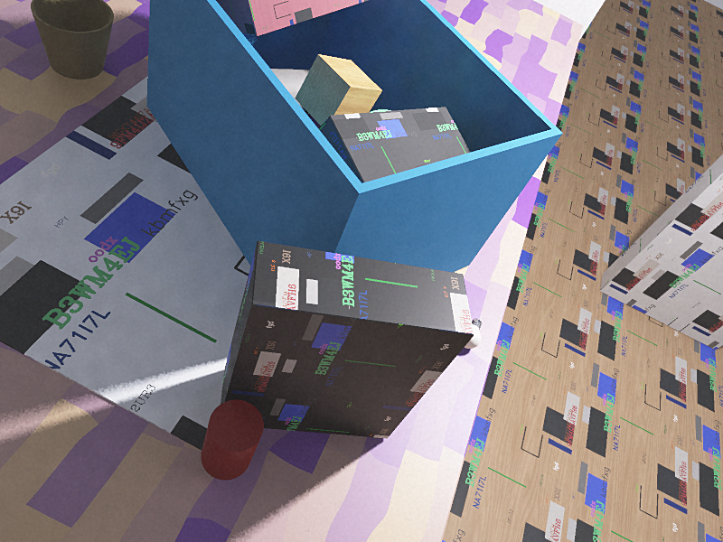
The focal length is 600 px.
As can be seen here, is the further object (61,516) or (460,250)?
(460,250)

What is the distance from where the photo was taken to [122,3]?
0.888 meters

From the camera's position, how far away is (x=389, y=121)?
57.3 centimetres

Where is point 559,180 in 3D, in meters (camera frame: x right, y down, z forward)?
(0.802, -0.367, 2.429)

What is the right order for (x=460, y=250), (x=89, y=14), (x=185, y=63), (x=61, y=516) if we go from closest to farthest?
(x=61, y=516) → (x=185, y=63) → (x=460, y=250) → (x=89, y=14)

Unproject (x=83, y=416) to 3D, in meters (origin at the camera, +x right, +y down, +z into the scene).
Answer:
(-0.240, 0.126, 0.518)

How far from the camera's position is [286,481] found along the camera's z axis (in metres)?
0.536

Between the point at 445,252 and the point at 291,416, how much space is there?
10.17 inches

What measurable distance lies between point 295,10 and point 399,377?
0.406 meters

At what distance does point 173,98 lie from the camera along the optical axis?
2.275 ft

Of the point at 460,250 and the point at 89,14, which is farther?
the point at 89,14

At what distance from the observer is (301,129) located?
1.632 ft

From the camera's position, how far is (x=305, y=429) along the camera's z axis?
0.562 m

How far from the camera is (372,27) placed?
761mm

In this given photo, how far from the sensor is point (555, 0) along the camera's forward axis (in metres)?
1.322

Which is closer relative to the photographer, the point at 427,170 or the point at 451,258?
the point at 427,170

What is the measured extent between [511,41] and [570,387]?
1.059 meters

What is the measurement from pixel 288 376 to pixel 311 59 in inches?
21.45

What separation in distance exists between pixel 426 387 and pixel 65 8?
655mm

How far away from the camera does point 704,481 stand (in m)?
1.728

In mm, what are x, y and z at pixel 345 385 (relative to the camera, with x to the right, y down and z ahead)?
(-13, 94, 494)

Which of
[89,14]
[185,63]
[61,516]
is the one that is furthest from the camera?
[89,14]

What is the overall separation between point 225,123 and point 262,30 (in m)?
0.109
